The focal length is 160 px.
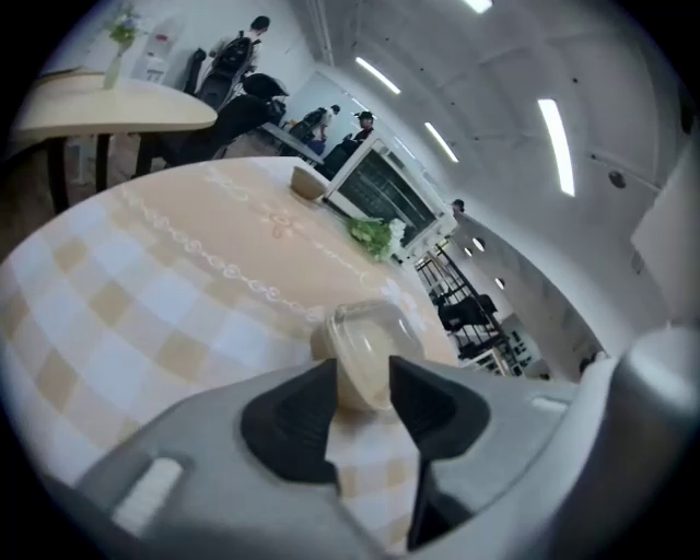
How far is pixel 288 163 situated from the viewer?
20.27 inches

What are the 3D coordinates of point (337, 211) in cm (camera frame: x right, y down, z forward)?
(-6.5, -21.6, 51.5)

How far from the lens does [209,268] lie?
130 millimetres

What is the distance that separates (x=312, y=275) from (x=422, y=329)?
32.1cm

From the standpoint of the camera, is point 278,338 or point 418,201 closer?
point 278,338

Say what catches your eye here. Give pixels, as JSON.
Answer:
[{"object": "shallow tan container", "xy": [369, 337]}]

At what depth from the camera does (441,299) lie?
8.160ft

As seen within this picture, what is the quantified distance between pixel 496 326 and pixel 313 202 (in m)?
3.16

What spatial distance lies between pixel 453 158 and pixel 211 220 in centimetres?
508.4

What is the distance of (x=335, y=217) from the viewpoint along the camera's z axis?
1.574 feet

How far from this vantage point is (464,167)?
414.2 cm

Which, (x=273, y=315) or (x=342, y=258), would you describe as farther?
(x=342, y=258)

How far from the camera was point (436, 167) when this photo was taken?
428.1 centimetres

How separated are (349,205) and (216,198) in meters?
0.37

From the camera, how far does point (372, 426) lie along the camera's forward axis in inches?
5.63

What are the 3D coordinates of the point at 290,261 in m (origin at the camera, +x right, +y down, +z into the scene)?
(-0.095, -0.022, 0.223)

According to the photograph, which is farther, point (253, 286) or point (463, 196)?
point (463, 196)

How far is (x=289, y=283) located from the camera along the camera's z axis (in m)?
0.20
